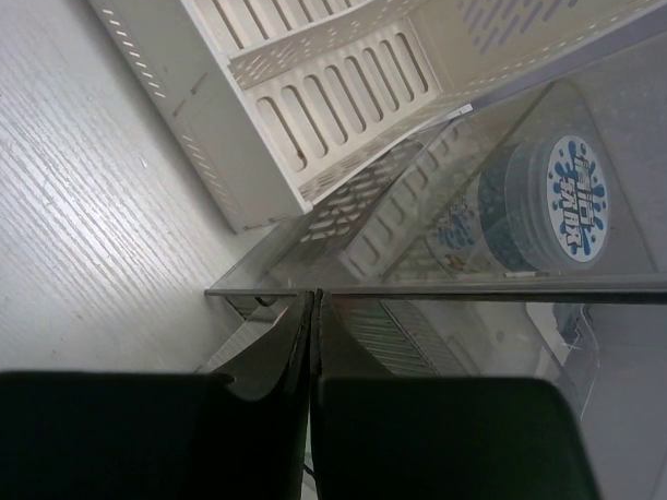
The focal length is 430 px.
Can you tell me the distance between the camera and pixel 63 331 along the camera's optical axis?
0.745 feet

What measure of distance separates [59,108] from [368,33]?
240 mm

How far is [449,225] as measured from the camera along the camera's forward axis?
21.5cm

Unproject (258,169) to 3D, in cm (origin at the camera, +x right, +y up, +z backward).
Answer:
(-3.9, 4.2, -22.2)

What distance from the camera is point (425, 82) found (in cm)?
40.0

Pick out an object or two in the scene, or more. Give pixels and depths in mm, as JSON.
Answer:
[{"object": "round tub", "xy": [566, 199], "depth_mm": 187}]

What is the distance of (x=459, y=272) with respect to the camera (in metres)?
0.23

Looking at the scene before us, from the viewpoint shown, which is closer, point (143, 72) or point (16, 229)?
point (16, 229)

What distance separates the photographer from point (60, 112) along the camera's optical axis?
0.23 m

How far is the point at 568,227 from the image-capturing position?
18.7cm

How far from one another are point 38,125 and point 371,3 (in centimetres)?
22.0

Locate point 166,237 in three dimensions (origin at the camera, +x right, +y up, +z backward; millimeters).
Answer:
(-103, 8, -262)

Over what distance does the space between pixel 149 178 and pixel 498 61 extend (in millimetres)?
290

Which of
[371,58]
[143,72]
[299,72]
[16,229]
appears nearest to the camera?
[16,229]

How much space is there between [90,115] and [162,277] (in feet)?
0.34

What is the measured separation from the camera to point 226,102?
8.19 inches

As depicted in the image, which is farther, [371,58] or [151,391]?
[371,58]

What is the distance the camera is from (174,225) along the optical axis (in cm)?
26.5
